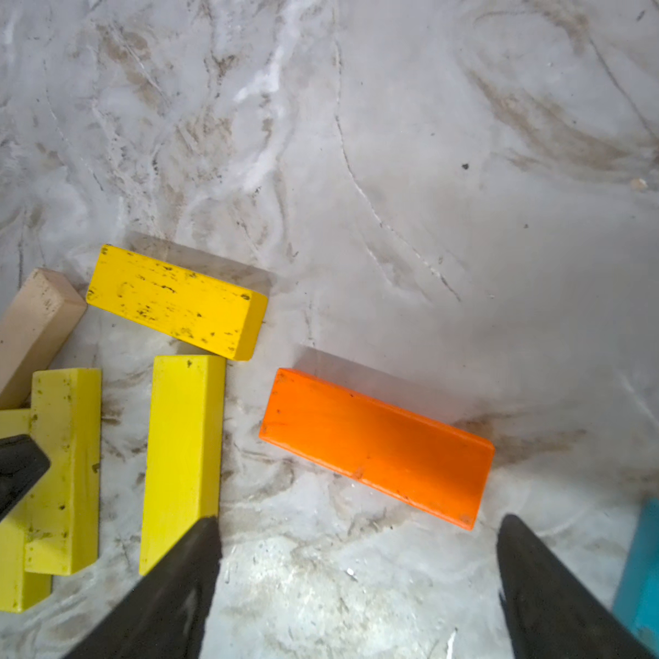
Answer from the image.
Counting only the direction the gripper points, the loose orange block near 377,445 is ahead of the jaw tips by 5 cm.
